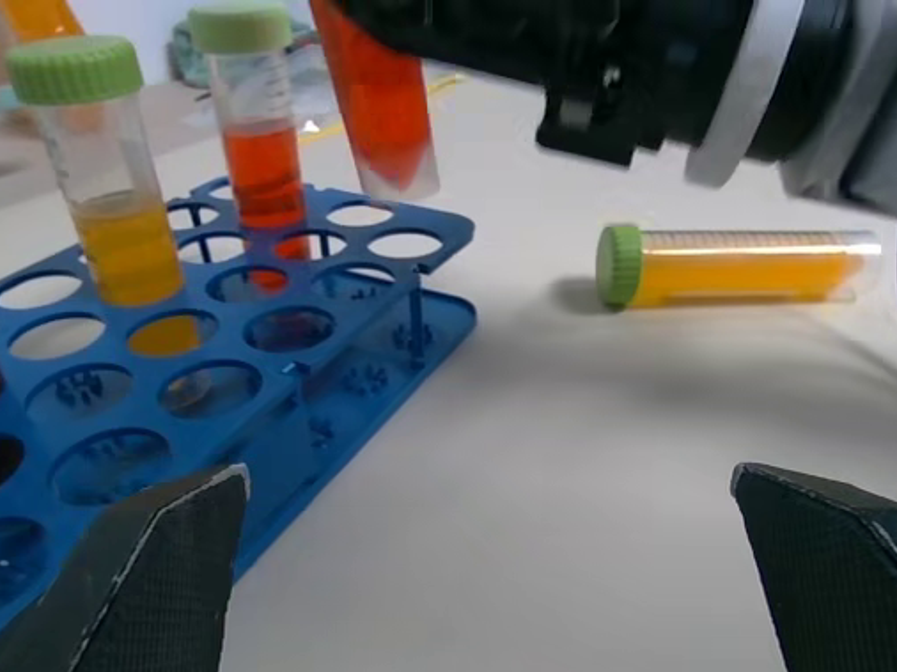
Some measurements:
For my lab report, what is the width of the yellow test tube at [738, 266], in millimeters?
31 millimeters wide.
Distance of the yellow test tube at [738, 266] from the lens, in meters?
Depth: 0.300 meters.
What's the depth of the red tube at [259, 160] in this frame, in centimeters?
It's roughly 27.4 centimeters from the lens.
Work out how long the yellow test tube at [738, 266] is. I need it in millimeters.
Roughly 115 millimeters at its longest.
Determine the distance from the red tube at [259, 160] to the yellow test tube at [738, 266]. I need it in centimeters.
Just about 20.4 centimeters.
